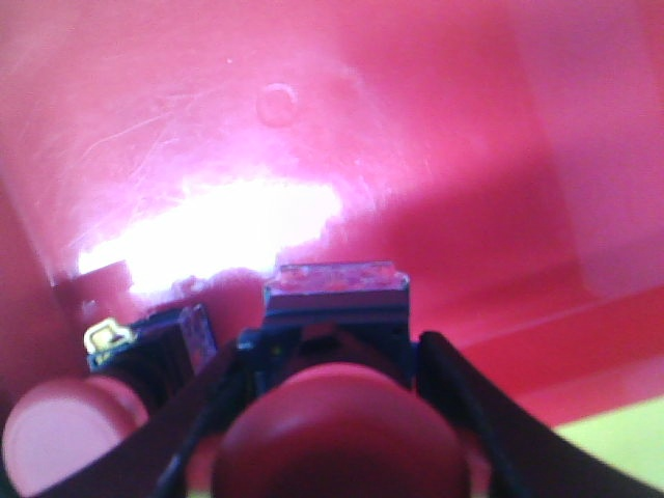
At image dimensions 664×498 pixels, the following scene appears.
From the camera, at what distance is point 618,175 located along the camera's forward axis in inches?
7.18

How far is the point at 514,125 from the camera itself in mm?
183

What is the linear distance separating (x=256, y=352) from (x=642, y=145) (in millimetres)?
156

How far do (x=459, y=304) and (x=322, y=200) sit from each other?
0.065 meters

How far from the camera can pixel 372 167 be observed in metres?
0.190

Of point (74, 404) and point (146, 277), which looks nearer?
point (74, 404)

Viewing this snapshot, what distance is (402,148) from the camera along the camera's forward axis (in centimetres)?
18.8

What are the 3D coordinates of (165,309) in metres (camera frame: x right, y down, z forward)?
(-0.065, 0.029, 0.205)

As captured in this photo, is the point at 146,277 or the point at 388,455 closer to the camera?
the point at 388,455

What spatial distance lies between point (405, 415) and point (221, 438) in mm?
28

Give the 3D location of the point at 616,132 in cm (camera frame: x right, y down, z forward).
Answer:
(10.1, -3.7, 18.0)

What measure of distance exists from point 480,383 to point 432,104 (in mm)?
122

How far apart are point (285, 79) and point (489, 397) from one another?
14.1 centimetres

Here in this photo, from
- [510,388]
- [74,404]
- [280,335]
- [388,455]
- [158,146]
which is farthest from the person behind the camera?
[158,146]

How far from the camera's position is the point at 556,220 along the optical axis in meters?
0.187

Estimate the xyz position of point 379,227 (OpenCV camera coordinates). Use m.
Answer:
(0.019, -0.004, 0.193)

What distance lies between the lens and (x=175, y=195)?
0.198 metres

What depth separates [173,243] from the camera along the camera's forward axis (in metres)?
0.201

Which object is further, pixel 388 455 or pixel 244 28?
pixel 244 28

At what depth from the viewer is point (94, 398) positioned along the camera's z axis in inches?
5.09

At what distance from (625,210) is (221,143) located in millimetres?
149

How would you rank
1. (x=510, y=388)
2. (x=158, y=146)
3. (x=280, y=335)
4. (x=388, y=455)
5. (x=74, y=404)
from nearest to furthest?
(x=388, y=455), (x=280, y=335), (x=74, y=404), (x=510, y=388), (x=158, y=146)

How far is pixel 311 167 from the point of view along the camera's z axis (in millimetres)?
192
